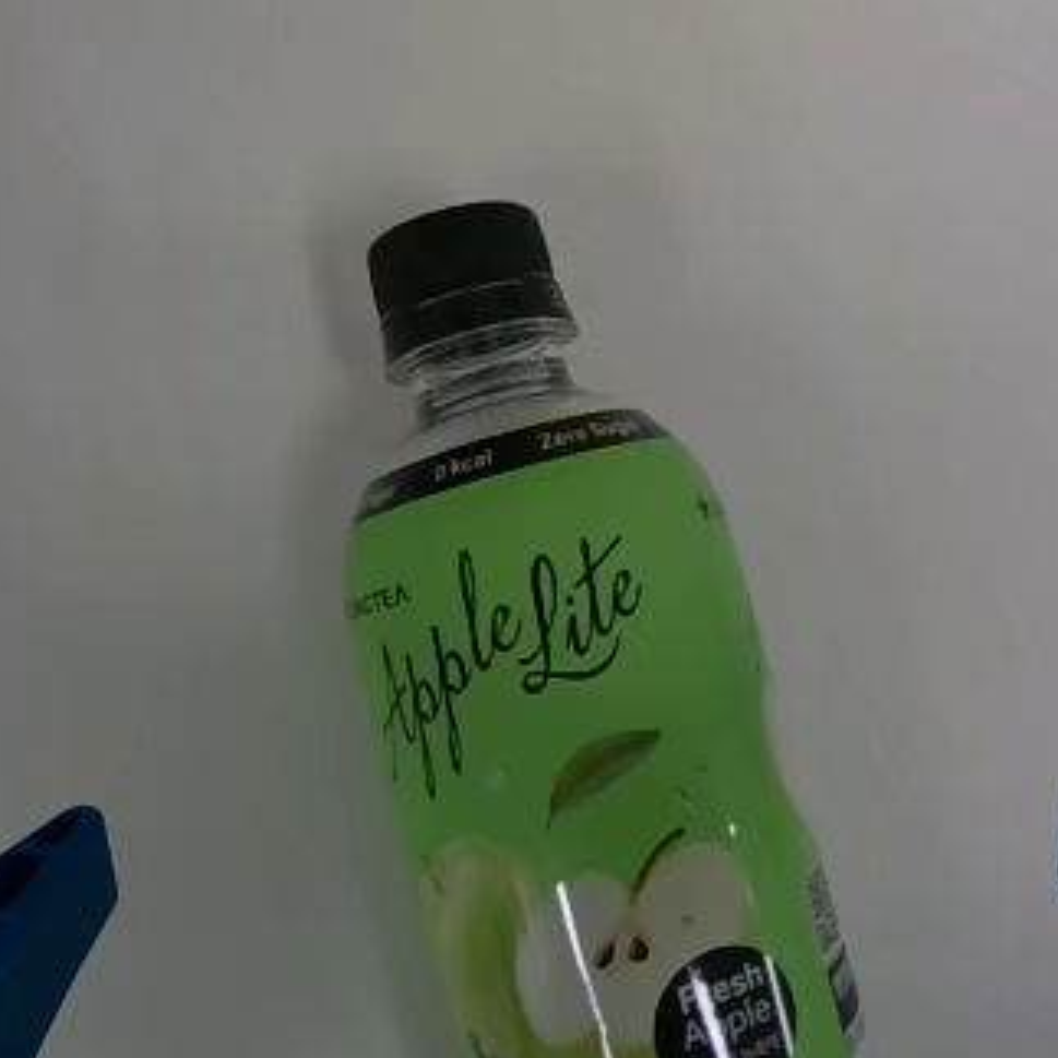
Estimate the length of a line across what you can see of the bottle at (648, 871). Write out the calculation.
True size ≈ 5.8 cm
Edge pixels: (426, 931), (806, 829)
Size in pixels = sqrt((806 - 426)^2 + (931 - 829)^2) = 393 px
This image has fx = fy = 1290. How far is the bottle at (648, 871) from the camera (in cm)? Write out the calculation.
Depth = focal length * true size / size in pixels = 1290 * 5.8 / 393 = 19.0 cm
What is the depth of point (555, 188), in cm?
25.7
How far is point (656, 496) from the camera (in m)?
0.19
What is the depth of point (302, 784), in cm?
22.4
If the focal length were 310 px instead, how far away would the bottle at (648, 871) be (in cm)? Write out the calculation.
Depth = focal length * true size / size in pixels = 310 * 5.8 / 393 = 4.6 cm
